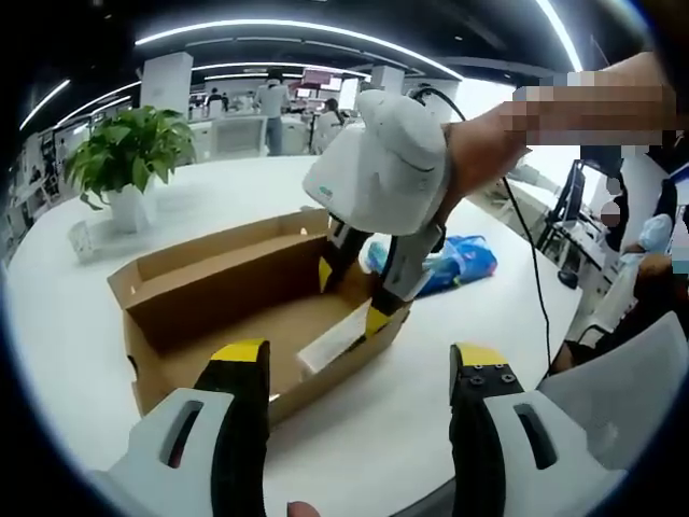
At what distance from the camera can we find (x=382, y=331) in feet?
0.723

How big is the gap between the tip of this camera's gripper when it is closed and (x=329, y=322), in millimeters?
185

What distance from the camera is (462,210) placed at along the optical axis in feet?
2.503

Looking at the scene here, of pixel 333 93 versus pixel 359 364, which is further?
pixel 333 93

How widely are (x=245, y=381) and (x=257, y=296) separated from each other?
216mm

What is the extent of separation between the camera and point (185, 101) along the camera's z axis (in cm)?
319.6

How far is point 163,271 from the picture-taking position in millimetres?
278

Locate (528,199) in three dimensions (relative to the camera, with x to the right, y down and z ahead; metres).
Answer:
(1.612, -0.466, 1.633)

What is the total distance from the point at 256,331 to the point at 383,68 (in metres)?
6.694

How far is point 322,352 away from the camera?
19.6 centimetres

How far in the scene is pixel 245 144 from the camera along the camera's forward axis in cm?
155.2

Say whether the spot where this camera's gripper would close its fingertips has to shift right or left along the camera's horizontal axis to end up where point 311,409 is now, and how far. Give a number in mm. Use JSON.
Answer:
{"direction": "left", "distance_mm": 43}

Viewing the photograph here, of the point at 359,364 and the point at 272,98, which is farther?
the point at 272,98

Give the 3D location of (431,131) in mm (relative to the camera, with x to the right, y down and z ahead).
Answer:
(37, -56, 94)

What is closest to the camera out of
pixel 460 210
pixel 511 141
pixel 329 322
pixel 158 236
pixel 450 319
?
pixel 511 141

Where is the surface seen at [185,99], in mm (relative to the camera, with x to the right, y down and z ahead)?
(-3753, -3344, 3169)

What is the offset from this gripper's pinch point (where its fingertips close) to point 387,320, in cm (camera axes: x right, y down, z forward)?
(3.1, 1.2, 7.0)

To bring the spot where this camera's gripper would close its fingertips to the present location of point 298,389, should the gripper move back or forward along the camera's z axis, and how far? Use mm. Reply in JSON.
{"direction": "forward", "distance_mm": 36}

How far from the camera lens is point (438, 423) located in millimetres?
196

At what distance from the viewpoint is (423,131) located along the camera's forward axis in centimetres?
9.2

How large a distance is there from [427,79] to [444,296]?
276.17 inches

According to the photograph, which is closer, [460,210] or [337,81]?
[460,210]

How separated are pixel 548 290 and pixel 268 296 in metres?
0.654

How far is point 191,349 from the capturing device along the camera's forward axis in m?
0.214

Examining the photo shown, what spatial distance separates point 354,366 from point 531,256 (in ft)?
2.205

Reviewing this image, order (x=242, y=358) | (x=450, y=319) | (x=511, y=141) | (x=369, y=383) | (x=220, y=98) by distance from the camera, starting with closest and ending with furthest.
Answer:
(x=242, y=358), (x=511, y=141), (x=369, y=383), (x=450, y=319), (x=220, y=98)

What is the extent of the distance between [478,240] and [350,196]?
423mm
